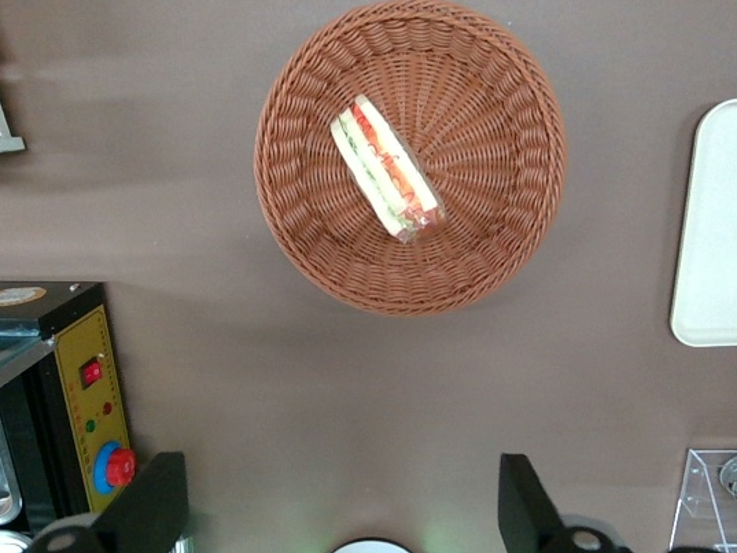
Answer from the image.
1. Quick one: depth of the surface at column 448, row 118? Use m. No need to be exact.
about 0.52 meters
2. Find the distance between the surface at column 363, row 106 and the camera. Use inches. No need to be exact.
about 20 inches
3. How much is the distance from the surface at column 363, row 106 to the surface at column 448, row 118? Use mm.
about 85 millimeters
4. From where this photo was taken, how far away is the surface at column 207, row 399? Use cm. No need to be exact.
about 66 centimeters
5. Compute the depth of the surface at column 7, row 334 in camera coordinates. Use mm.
about 503 millimeters
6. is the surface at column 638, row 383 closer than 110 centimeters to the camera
yes
